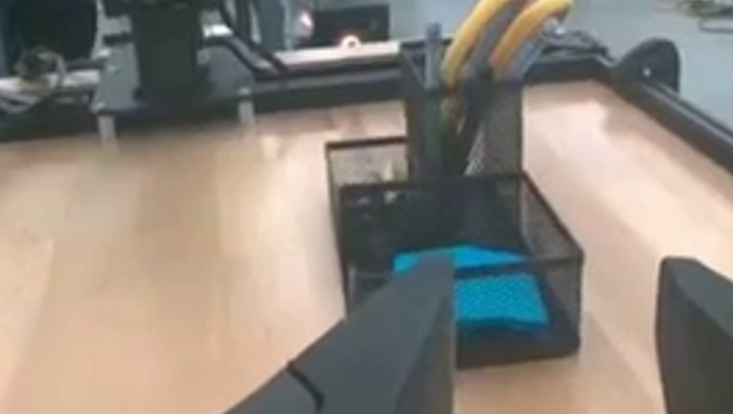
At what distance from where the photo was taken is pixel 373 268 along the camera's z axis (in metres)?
0.475

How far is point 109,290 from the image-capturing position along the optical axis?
51.0cm

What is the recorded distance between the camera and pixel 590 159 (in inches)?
24.76

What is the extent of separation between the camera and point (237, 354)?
1.453 feet

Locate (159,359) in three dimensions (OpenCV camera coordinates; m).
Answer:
(-0.096, 0.072, 0.443)

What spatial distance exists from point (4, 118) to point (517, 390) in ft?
1.694

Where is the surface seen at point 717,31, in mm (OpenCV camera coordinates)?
(1604, -799, 3917)

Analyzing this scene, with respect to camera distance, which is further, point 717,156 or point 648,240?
point 717,156

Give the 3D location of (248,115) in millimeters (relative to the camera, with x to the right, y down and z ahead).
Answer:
(-93, -75, 744)

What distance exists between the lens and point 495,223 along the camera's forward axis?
493mm

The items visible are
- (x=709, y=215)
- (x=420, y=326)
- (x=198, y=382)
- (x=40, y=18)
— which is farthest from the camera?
(x=40, y=18)

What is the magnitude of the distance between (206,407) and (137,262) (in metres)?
0.155

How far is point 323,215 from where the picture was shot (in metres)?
0.580

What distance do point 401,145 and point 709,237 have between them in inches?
7.80

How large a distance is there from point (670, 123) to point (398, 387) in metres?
0.646

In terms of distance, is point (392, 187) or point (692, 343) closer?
point (692, 343)

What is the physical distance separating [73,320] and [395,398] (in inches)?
17.44

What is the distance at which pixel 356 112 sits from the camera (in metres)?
0.754

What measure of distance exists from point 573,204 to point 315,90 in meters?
0.284

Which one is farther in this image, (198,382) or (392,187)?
(392,187)

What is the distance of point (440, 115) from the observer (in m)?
0.478

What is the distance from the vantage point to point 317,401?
0.231 feet

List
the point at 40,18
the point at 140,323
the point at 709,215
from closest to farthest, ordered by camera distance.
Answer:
1. the point at 140,323
2. the point at 709,215
3. the point at 40,18
